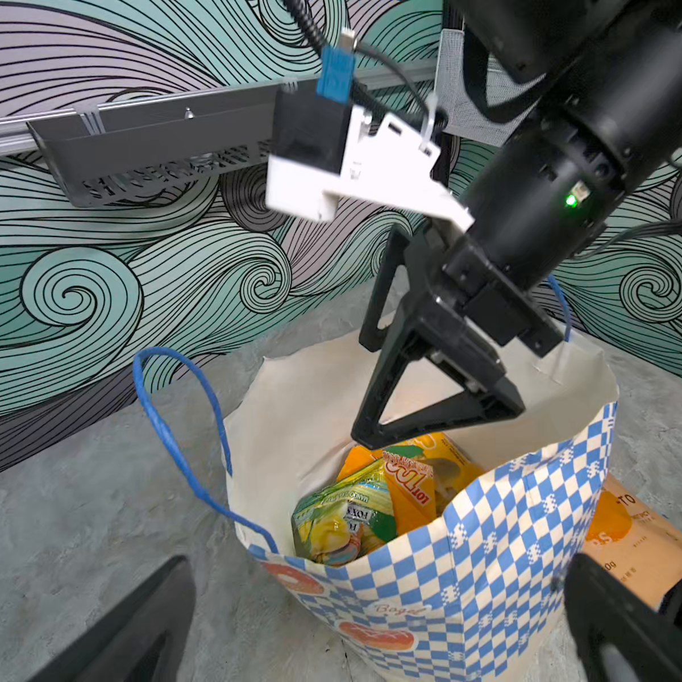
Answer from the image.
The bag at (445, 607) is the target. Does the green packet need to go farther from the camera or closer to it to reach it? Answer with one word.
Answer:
closer
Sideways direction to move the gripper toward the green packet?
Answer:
left
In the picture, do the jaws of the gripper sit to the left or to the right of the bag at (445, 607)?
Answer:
left
